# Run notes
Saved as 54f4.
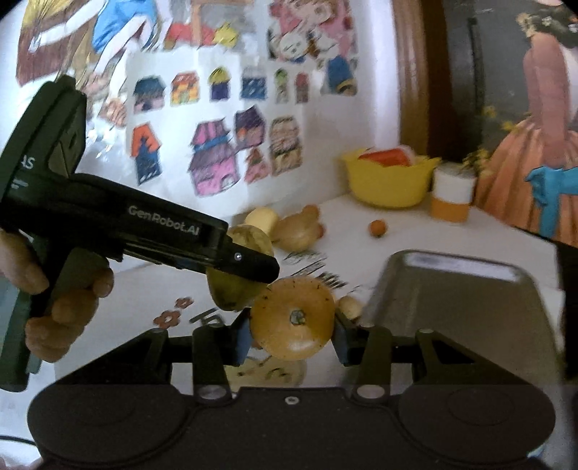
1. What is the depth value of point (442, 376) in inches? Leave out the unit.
2.3
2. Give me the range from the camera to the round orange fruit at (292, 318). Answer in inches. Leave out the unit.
4.6
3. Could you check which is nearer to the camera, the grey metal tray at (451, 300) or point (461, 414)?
point (461, 414)
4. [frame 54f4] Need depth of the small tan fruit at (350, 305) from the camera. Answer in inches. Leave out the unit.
9.5
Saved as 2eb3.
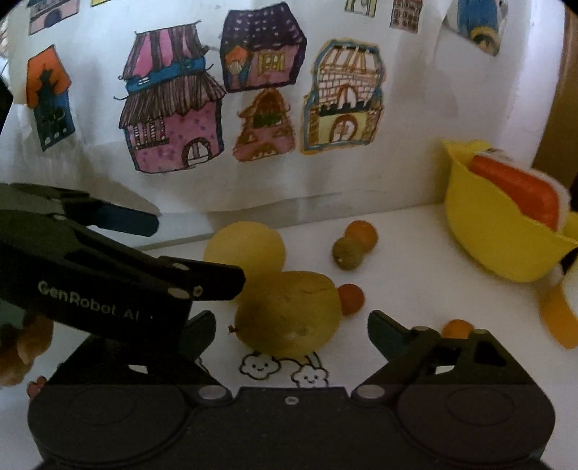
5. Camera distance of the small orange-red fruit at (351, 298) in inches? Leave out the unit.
7.6
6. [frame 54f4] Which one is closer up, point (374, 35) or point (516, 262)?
point (516, 262)
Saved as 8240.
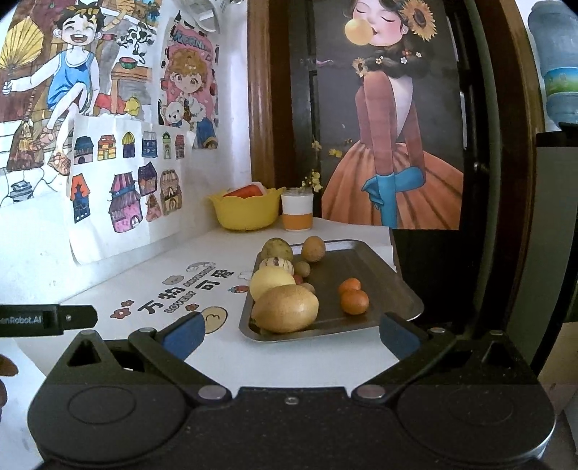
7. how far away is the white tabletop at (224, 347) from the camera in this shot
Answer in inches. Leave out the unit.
10.2
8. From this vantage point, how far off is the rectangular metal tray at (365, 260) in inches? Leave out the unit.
17.7
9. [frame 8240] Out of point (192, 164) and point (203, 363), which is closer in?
point (203, 363)
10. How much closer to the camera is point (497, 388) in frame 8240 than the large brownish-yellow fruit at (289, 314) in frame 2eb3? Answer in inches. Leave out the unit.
4.0
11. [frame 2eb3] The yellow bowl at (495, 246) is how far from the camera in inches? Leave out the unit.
8.3
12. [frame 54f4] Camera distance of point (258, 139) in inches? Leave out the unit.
15.9
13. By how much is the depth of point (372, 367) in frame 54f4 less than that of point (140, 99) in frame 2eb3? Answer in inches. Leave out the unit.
3.0
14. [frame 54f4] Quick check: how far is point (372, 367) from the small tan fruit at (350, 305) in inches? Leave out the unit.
7.0
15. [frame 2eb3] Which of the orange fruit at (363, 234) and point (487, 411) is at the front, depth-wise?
point (487, 411)
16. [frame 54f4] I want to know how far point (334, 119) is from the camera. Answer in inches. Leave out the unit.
20.6
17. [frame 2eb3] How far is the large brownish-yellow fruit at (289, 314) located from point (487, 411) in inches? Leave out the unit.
4.6
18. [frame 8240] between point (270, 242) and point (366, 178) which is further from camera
point (366, 178)
